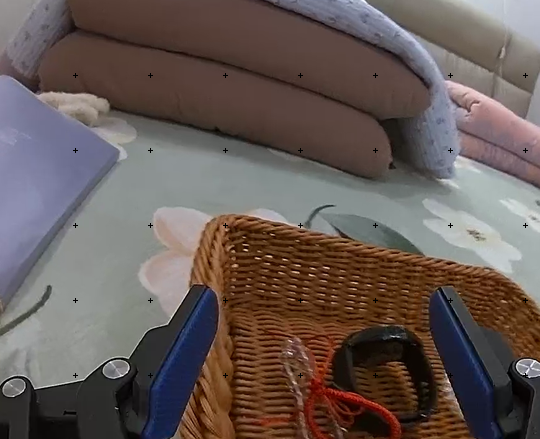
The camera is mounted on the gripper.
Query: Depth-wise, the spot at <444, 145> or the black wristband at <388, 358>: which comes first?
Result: the black wristband at <388, 358>
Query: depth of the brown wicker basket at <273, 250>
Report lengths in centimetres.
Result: 27.4 centimeters
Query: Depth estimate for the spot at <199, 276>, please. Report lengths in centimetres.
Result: 20.3 centimeters
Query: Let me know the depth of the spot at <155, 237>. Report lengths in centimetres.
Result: 32.3 centimeters
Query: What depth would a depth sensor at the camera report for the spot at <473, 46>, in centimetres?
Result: 150.6 centimeters
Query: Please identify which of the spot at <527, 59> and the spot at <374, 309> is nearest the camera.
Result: the spot at <374, 309>
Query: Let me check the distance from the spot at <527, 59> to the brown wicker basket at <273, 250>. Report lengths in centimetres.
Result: 199.0 centimeters
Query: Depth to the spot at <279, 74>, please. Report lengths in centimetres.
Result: 55.9 centimeters
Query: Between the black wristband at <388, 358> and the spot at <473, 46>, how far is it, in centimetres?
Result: 180.9 centimeters
